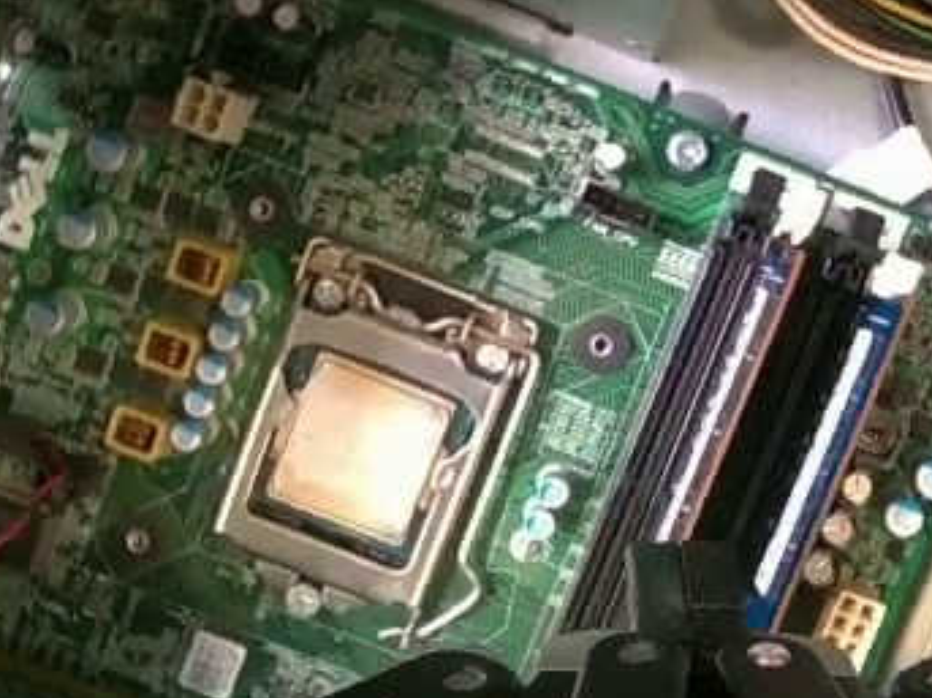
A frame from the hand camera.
The processor socket at [398, 387] less wide than 9 centimeters? Write 1 for yes and 0 for no.

1

How far away from the viewer does the green motherboard at [259, 245] sit?

22.1 centimeters.

